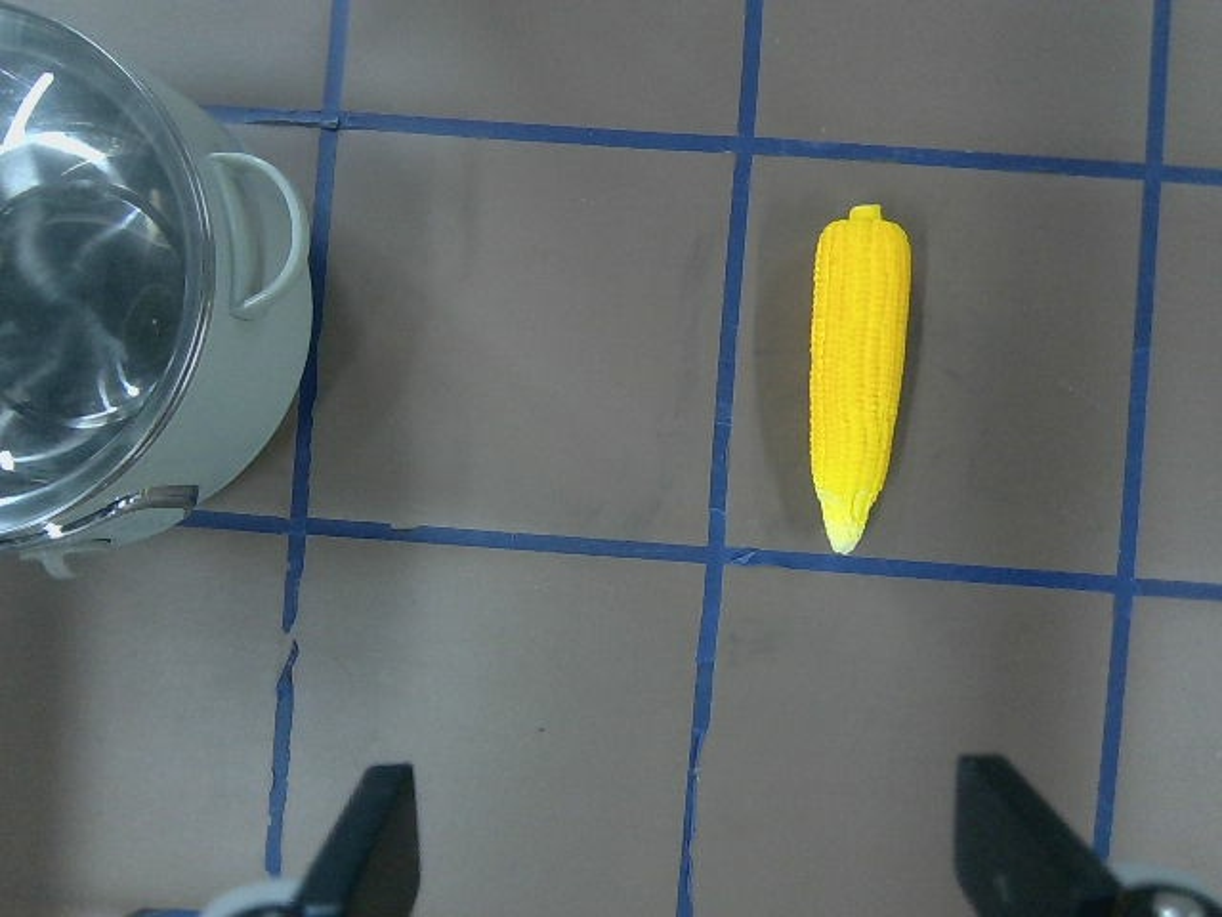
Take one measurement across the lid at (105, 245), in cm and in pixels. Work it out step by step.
True size ≈ 19.0 cm
Edges: (105, 54), (105, 486)
Size in the image = 486 − 54 = 432 px
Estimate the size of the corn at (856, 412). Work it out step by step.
True size ≈ 18.8 cm
Edges: (852, 549), (864, 206)
Size in the image = √((864 − 852)² + (549 − 206)²) = 343 px
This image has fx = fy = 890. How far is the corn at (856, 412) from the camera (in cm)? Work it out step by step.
Depth = focal length × true size ÷ size in the image = 890 × 18.8 ÷ 343 = 48.8 cm
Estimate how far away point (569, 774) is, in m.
0.524
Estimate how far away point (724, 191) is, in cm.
51.6
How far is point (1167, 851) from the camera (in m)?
0.516
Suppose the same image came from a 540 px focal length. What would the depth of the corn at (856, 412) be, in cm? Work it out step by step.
Depth = focal length × true size ÷ size in the image = 540 × 18.8 ÷ 343 = 29.6 cm
